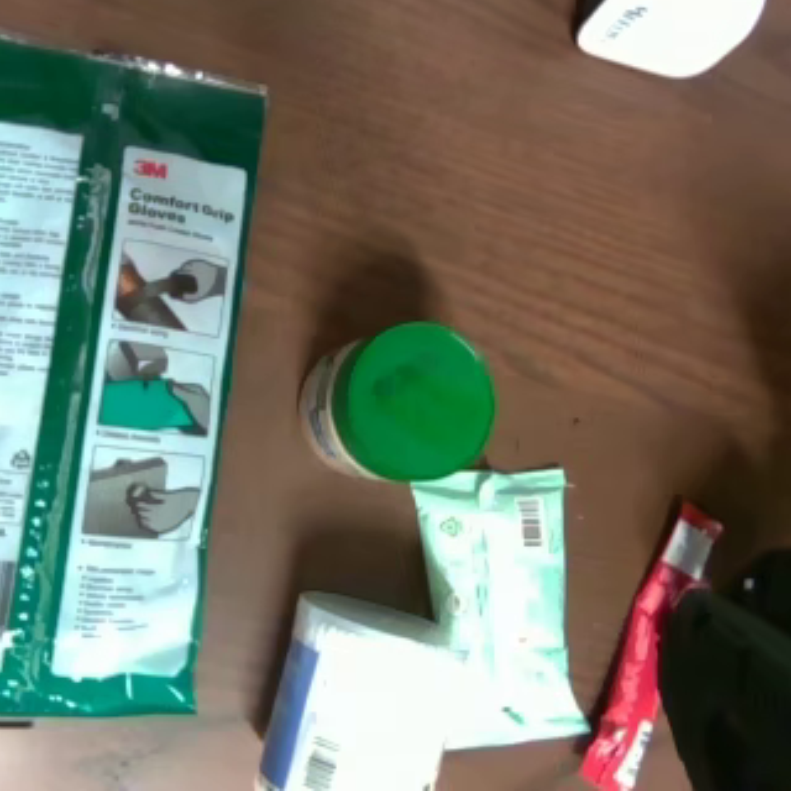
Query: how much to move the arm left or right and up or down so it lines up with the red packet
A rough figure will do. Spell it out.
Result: Right six inches, then down twelve inches
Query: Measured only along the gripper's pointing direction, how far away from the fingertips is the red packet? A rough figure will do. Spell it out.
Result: Eight inches
